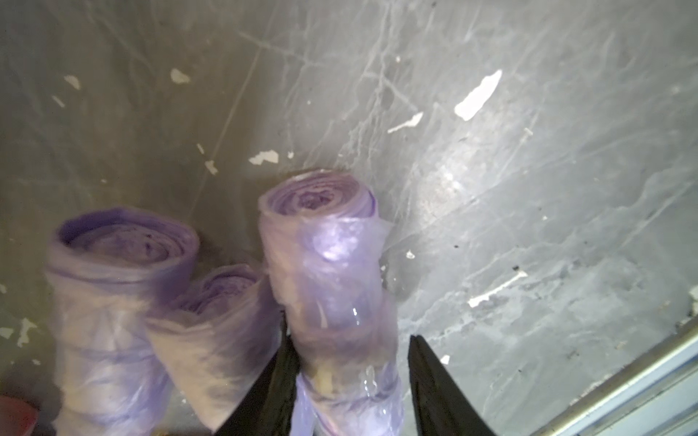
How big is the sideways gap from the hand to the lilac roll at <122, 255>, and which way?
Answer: 3.0 in left
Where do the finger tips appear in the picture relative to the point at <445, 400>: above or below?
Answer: above
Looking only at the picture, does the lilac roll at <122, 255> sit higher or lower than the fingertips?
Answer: higher
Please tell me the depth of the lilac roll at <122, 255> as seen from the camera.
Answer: 3.1 in
